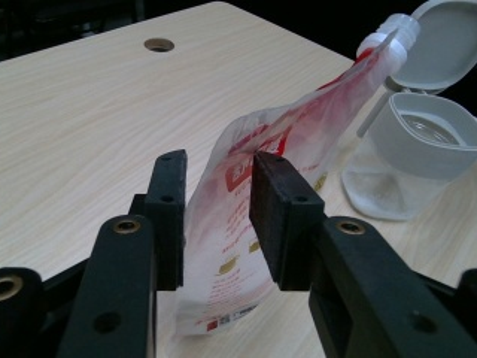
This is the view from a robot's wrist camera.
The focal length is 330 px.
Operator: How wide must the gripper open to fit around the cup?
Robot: 86 mm
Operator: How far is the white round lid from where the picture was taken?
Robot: 262 mm
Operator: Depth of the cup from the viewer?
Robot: 257 mm
